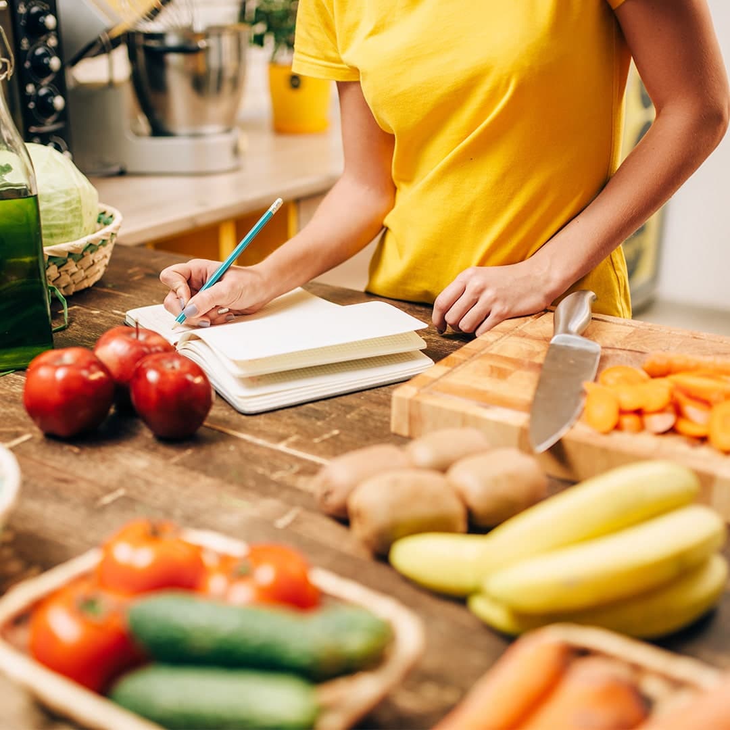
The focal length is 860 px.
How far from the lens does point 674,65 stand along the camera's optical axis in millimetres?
1106

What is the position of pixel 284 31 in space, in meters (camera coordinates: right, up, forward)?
(-0.26, 1.07, 2.74)

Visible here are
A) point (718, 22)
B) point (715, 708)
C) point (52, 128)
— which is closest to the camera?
point (715, 708)

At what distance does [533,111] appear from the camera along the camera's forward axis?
4.03 ft

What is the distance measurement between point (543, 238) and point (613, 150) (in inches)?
6.8

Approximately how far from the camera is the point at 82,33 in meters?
2.07

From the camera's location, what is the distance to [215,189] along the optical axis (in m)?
2.21

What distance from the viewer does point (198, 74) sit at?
2311 millimetres

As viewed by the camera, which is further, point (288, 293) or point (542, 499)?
point (288, 293)

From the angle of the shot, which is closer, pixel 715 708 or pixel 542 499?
pixel 715 708

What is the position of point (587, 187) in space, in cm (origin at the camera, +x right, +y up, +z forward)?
(34, 27, 131)

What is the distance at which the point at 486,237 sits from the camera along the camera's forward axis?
1.34 meters

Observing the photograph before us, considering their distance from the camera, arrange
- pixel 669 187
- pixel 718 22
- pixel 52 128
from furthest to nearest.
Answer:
pixel 718 22
pixel 52 128
pixel 669 187

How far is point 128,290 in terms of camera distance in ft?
4.74

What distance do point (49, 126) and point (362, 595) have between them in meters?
1.77

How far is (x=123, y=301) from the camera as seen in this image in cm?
139

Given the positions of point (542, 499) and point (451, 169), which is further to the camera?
point (451, 169)

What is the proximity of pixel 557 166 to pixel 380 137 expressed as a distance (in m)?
0.32

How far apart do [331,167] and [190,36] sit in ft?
1.66

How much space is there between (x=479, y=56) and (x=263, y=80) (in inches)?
97.9

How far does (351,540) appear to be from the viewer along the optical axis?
0.74 m

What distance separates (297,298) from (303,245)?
108mm

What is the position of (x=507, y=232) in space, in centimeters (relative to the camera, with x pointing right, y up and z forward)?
(22, 21, 132)
